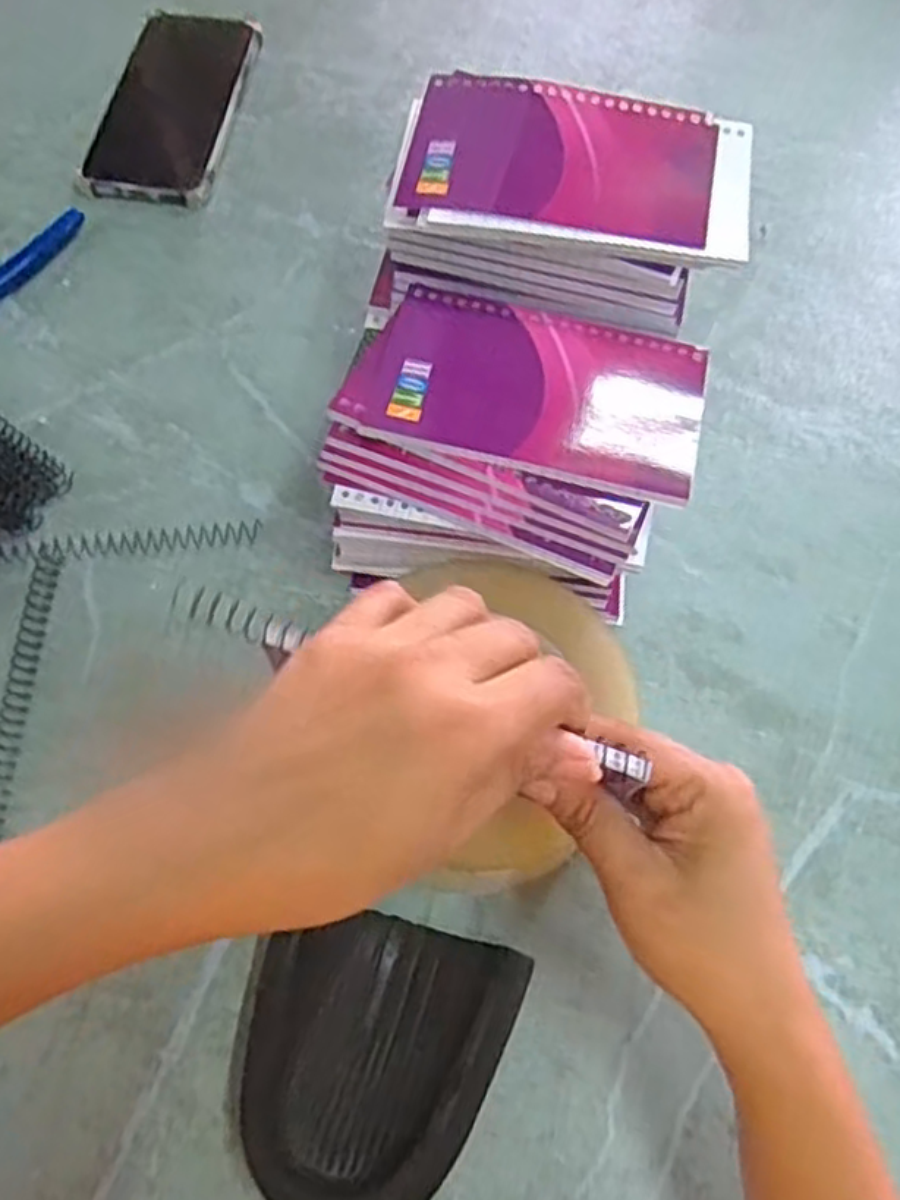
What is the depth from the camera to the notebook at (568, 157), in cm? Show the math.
Edges: (401, 145), (749, 191)
Real size parallel to the image plane ≈ 15.1 cm
Apparent size = √((749 − 401)² + (191 − 145)²) = 351 px
Focal length ≈ 920 px
Depth = focal length × real size ÷ apparent size = 920 × 15.1 ÷ 351 = 39.6 cm
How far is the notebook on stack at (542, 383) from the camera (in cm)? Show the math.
Edges: (356, 359), (700, 431)
Real size parallel to the image plane ≈ 14.4 cm
Apparent size = √((700 − 356)² + (431 − 359)²) = 351 px
Depth = focal length × real size ÷ apparent size = 920 × 14.4 ÷ 351 = 37.7 cm
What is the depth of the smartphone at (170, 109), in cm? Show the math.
Edges: (203, 16), (138, 200)
Real size parallel to the image plane ≈ 12.8 cm
Apparent size = √((203 − 138)² + (200 − 16)²) = 195 px
Depth = focal length × real size ÷ apparent size = 920 × 12.8 ÷ 195 = 60.4 cm
